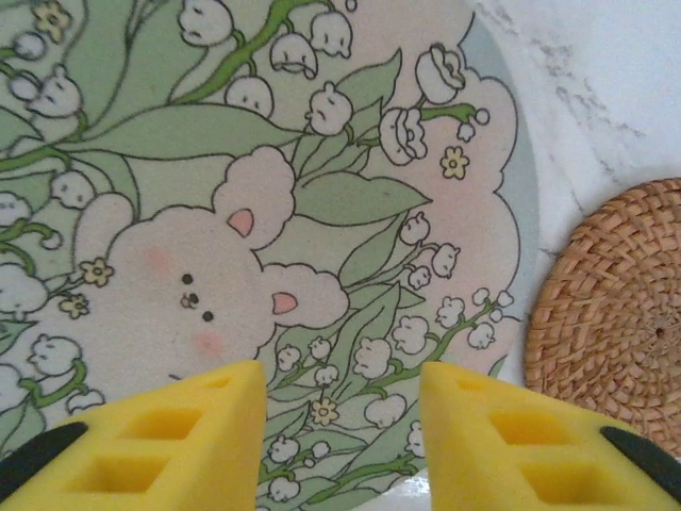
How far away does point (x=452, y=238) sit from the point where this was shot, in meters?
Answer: Depth: 0.122 m.
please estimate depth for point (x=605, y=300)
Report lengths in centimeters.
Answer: Close to 13.5 cm.
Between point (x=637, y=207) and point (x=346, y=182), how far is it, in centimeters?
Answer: Straight line: 9.5 cm.
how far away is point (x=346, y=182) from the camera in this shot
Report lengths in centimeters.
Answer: Depth: 11.2 cm.
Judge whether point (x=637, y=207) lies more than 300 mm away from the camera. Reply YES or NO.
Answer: NO
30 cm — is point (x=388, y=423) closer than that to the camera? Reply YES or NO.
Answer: YES
